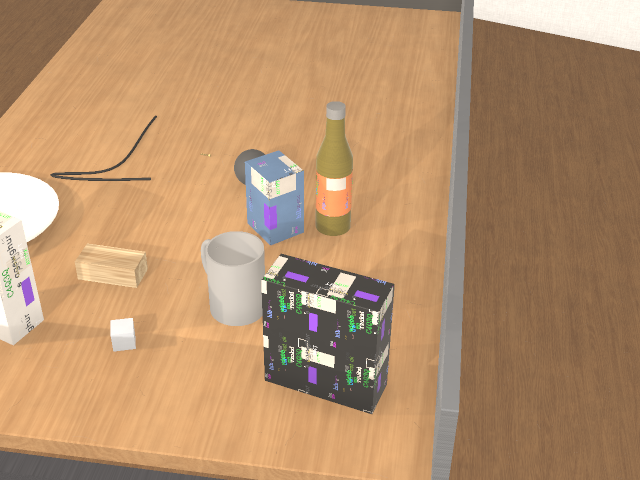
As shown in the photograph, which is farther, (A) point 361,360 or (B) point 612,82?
(B) point 612,82

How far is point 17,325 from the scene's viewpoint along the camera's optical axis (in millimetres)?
1328

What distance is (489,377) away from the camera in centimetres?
251.9

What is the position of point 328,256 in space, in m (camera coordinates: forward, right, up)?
(1.510, 0.014, -0.027)

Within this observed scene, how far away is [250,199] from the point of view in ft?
5.041

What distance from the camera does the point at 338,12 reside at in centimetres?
230.4

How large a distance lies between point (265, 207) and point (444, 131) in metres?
0.506

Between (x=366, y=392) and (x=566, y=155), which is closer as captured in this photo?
(x=366, y=392)

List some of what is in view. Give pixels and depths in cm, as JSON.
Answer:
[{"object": "box", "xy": [275, 197], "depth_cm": 148.1}]

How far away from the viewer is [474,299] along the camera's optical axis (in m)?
2.780

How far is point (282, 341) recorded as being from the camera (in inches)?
48.17

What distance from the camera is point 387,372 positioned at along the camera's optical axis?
4.142 ft

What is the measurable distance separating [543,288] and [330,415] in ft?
5.672

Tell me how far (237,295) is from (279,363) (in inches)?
5.47

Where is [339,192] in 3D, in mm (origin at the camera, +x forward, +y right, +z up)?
(1504, 32, 77)

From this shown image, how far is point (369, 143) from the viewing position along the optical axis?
179.9 cm

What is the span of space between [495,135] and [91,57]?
1.896m

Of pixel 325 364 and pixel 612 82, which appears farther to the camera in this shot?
pixel 612 82
